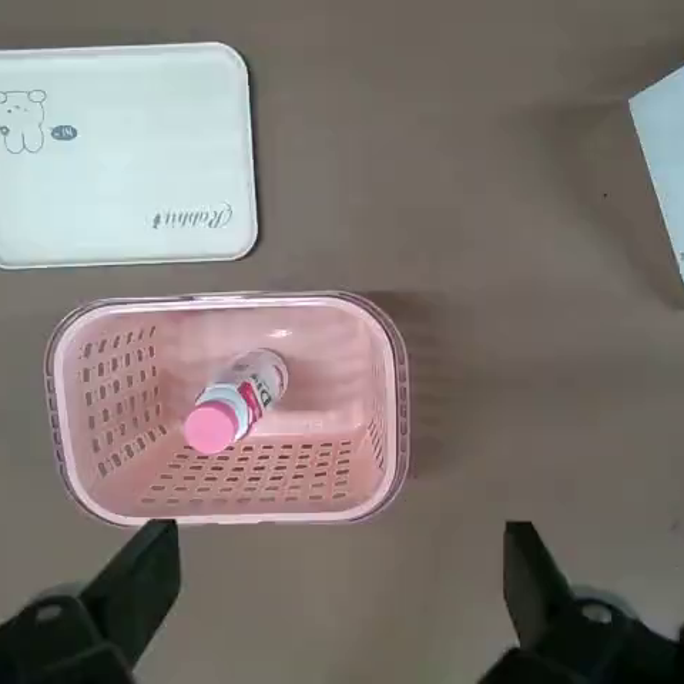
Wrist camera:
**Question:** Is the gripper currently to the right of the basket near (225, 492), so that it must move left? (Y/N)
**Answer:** Y

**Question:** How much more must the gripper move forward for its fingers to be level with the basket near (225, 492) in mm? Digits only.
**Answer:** 352

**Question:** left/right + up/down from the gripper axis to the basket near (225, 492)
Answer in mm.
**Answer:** 139 left, then 131 down

